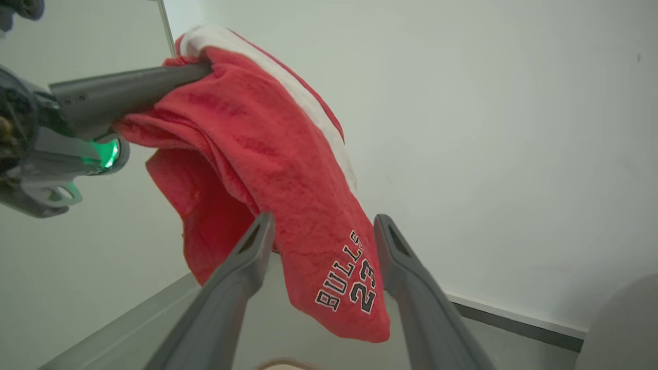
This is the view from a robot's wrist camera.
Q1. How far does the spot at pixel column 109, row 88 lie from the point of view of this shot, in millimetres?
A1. 115 millimetres.

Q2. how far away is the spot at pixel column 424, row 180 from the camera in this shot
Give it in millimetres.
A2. 580 millimetres.

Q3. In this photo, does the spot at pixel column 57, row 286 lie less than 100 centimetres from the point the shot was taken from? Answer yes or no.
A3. Yes.

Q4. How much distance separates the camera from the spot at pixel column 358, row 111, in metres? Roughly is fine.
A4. 0.60 metres.

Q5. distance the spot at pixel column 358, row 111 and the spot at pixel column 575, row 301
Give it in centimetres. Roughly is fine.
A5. 63 centimetres.

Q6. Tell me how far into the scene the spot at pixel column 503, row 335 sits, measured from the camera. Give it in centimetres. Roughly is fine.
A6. 60 centimetres.

